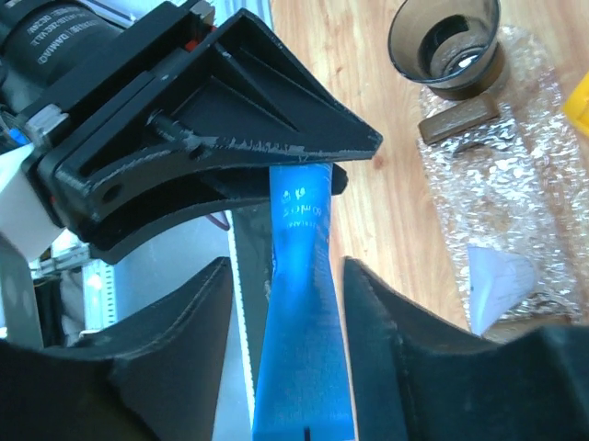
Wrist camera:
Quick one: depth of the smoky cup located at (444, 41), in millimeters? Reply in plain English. By my estimate, the smoky cup located at (444, 41) is 359 millimetres from the camera.
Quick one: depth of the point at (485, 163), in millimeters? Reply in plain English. By my estimate, the point at (485, 163) is 327 millimetres from the camera.
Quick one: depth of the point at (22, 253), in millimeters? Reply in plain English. By my estimate, the point at (22, 253) is 136 millimetres from the camera.
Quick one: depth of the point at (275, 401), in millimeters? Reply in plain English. By my estimate, the point at (275, 401) is 134 millimetres from the camera.
